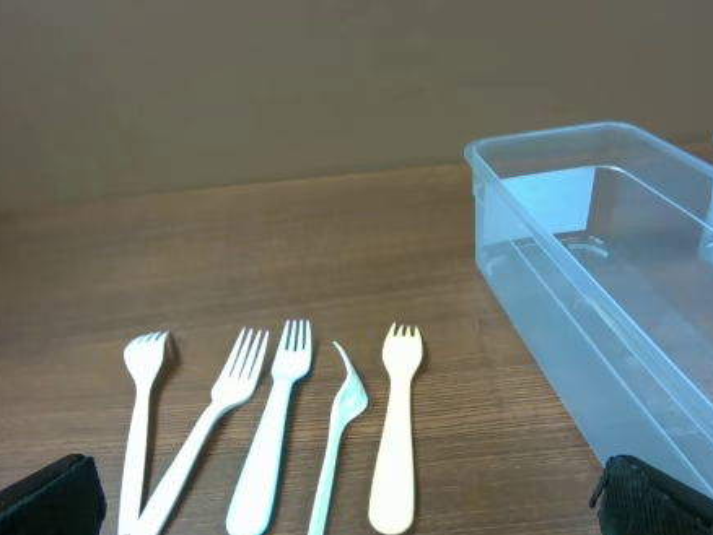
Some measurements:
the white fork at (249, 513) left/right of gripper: left
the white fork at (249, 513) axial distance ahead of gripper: 120mm
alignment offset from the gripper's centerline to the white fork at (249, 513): 52mm left, 144mm down
